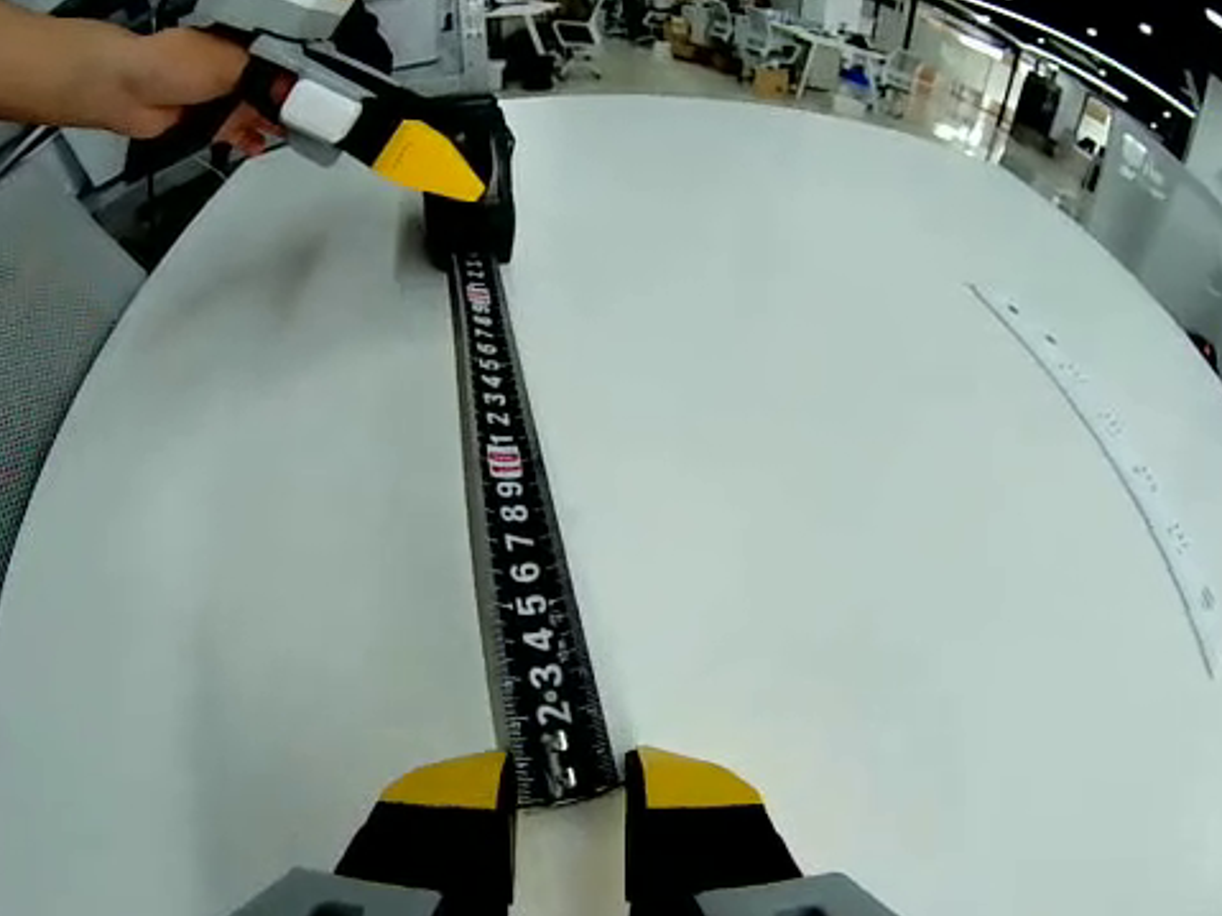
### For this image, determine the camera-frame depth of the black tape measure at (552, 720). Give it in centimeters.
About 11.9 cm

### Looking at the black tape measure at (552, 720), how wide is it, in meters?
About 0.024 m

